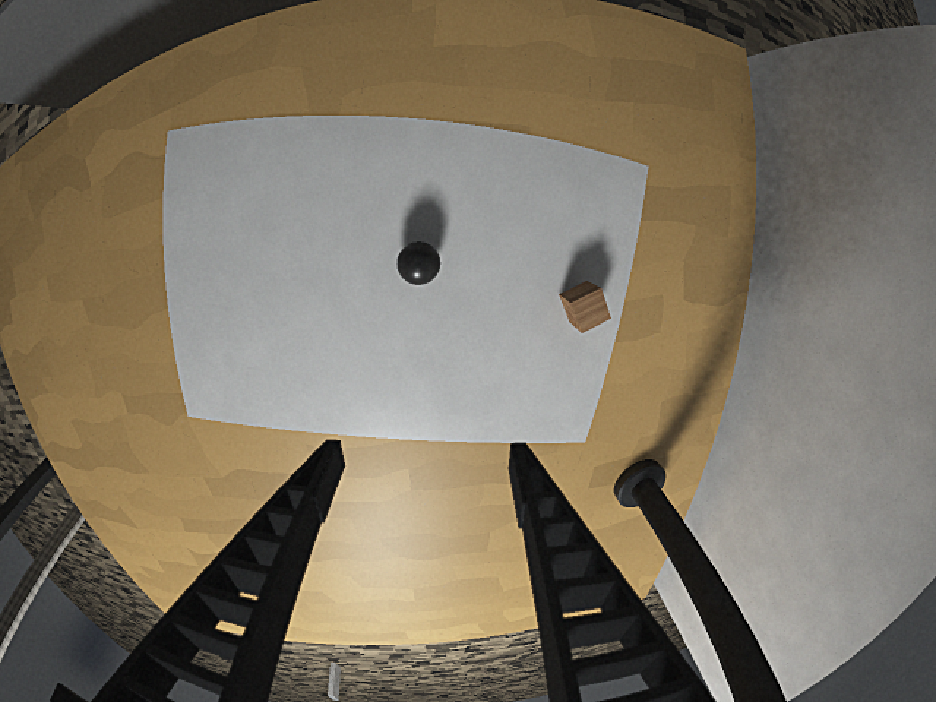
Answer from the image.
(1) Would you say the ball is left or right of the gripper?
Solution: Left.
(2) Would you say pixel <297, 28> is left or right of the gripper?
Solution: Left.
(3) Would you say the block is left or right of the gripper?
Solution: Right.
(4) Would you say pixel <372, 8> is left or right of the gripper?
Solution: Left.
(5) Would you say pixel <495, 312> is left or right of the gripper?
Solution: Right.
(6) Looking at this wrist-camera photo, should the end effector go up or down to be pointed right at pixel <372, 8>?
Solution: Up.
(7) Tell me the distance from the viewpoint to pixel <297, 28>.
Solution: ~25.8 cm.
